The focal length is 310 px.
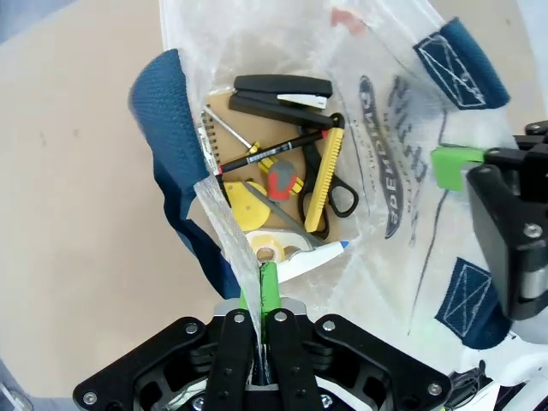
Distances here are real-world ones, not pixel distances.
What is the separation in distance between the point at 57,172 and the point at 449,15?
0.64 m

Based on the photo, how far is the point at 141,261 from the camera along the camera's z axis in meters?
0.39

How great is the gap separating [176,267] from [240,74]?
0.26 m

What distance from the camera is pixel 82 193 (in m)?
0.36

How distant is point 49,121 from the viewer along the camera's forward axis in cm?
32.9

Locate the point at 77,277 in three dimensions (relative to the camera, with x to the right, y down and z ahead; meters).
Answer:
(-0.281, 0.098, 0.376)

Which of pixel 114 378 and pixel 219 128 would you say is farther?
pixel 219 128

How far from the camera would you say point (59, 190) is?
13.76 inches

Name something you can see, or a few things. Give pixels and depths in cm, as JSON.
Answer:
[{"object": "black stapler", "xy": [277, 92], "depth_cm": 35.2}]

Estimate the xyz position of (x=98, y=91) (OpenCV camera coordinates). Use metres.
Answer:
(-0.224, -0.152, 0.334)

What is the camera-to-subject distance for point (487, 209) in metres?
0.08

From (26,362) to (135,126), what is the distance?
483 mm

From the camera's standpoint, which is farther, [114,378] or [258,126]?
[258,126]

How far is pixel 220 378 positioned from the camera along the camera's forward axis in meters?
0.08

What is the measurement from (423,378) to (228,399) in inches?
2.22

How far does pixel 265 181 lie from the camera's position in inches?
15.17

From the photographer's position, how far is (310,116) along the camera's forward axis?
35.4 centimetres

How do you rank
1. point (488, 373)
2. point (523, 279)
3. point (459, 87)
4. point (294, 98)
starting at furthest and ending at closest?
point (488, 373) > point (294, 98) > point (459, 87) > point (523, 279)
